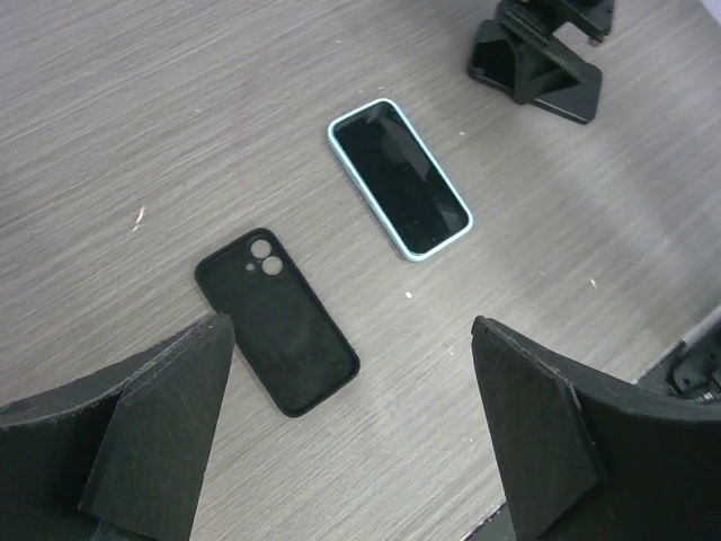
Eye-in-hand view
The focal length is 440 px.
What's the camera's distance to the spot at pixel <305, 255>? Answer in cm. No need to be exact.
39 centimeters
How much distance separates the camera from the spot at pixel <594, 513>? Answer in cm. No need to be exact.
8 centimeters
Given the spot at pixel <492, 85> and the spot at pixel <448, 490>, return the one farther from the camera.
The spot at pixel <492, 85>
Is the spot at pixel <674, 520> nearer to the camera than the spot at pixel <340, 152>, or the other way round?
The spot at pixel <674, 520>
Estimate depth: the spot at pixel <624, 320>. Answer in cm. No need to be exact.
42 centimeters
